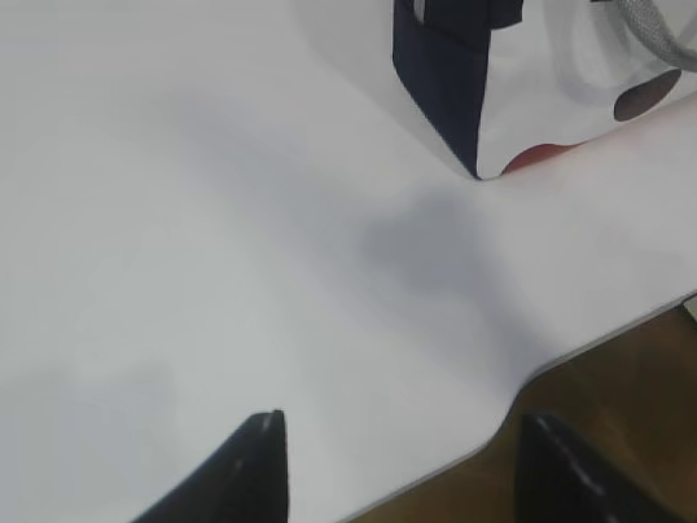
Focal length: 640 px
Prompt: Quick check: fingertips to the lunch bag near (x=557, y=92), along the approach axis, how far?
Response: 334 mm

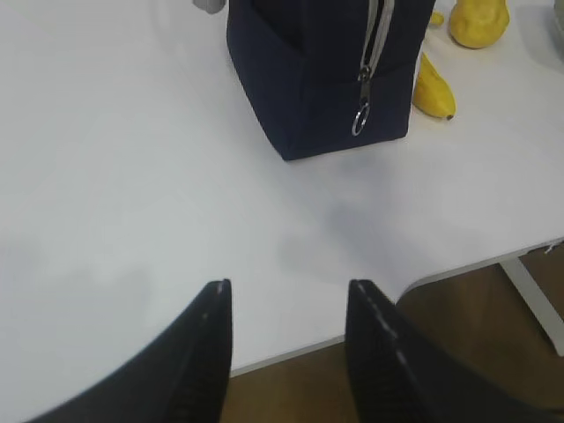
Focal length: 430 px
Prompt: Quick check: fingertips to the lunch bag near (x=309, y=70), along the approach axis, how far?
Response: 270 mm

